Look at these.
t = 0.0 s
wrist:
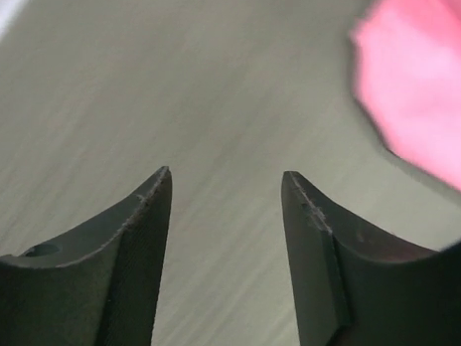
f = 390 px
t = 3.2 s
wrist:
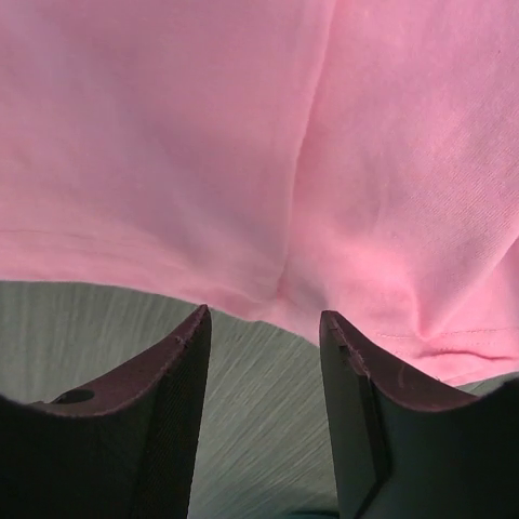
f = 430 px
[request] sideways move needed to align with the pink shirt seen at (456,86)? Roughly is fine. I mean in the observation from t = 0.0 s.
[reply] The left-right offset of the pink shirt seen at (456,86) with respect to the end effector is 21 cm to the right.
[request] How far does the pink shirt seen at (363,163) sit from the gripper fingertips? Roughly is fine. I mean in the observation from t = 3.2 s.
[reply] The gap from the gripper tips to the pink shirt seen at (363,163) is around 6 cm.
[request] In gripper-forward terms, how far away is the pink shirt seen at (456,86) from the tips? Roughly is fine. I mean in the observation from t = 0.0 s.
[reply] Ignoring sideways offset, the pink shirt seen at (456,86) is ahead of the fingertips along the gripper's axis by 19 cm.
